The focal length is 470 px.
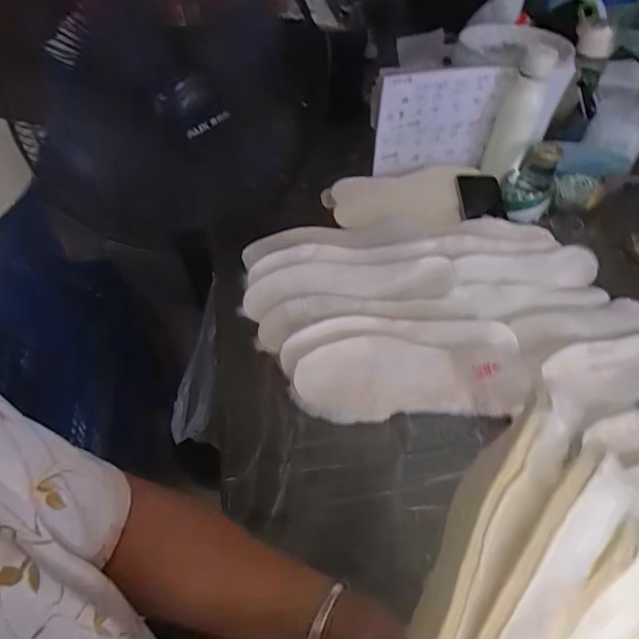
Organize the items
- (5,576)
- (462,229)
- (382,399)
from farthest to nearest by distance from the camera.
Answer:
(462,229) → (382,399) → (5,576)

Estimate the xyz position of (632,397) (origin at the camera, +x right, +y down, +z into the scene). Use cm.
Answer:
(36.7, 9.2, 54.9)

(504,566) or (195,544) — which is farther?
(195,544)

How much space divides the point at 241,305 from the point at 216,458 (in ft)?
1.32

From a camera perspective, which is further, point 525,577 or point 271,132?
point 271,132

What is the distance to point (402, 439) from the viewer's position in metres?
0.53

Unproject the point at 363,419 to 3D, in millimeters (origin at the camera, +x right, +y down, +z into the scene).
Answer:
(51, 114, 537)

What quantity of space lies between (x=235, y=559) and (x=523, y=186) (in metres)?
0.74

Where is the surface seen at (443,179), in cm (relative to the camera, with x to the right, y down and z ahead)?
(21.9, -24.6, 82.3)

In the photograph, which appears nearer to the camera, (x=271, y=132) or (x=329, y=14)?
(x=271, y=132)

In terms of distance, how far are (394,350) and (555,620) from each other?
1.287 feet

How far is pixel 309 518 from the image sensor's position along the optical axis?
0.47m

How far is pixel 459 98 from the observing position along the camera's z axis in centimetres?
75.6

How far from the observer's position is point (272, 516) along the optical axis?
454 millimetres

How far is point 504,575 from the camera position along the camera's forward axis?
0.642 ft

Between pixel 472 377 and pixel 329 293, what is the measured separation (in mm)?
212

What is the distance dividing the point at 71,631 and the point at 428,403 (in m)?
0.41

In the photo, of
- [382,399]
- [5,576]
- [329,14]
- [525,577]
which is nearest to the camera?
[525,577]

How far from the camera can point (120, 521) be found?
0.35 m

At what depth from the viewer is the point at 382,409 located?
545 mm

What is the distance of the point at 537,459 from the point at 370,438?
0.34m

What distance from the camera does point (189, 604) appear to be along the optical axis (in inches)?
13.40

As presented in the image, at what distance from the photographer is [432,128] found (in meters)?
0.80
